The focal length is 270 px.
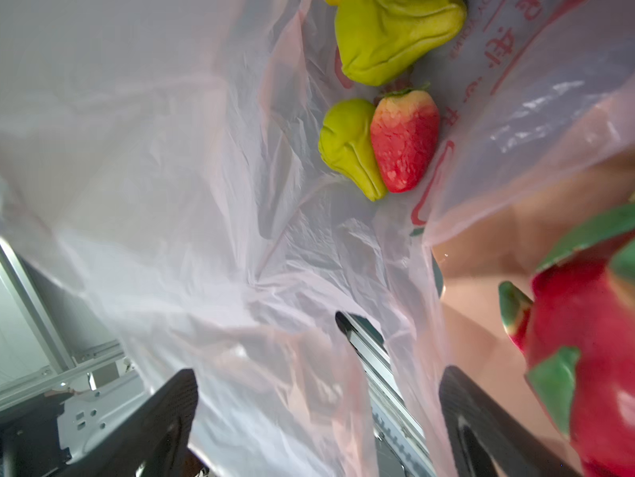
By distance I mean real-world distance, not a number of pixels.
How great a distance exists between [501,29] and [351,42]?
0.328ft

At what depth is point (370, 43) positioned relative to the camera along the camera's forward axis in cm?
19.5

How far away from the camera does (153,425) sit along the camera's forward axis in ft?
0.224

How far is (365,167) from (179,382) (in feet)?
0.658

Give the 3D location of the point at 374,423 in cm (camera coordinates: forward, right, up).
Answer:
(38.5, 8.1, -24.4)

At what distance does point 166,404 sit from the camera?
0.075m

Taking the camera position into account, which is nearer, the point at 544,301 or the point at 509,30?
the point at 544,301

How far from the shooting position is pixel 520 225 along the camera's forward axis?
0.165m

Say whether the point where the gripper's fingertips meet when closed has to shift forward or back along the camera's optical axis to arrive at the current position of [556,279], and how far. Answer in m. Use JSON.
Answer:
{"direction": "forward", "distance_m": 0.029}

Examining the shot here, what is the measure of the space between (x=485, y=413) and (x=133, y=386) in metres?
0.382

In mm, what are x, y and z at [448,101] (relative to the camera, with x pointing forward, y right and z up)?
(210, 103, 102)

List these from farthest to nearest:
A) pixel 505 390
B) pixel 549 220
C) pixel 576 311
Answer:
pixel 505 390 > pixel 549 220 > pixel 576 311

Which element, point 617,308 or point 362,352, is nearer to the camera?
point 617,308

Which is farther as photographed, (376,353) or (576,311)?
(376,353)

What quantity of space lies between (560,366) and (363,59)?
0.211 meters

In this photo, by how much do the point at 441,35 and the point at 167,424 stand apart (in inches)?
9.81

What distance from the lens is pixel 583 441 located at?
111mm

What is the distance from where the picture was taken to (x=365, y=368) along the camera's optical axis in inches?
14.79

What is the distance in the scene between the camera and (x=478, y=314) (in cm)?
19.7

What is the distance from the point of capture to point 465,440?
87mm

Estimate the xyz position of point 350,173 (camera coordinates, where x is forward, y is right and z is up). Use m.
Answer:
(0.249, 0.031, 0.057)

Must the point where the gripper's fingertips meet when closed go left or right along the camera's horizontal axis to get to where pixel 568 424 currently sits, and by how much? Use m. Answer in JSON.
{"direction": "right", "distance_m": 0.105}

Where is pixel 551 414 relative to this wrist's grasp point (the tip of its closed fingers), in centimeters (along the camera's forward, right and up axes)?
(2.3, 10.3, -2.3)

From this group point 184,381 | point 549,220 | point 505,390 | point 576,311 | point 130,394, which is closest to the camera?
point 184,381

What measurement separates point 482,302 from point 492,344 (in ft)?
0.105

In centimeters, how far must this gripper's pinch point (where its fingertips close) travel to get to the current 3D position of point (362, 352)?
30.3

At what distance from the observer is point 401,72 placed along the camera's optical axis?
216 mm
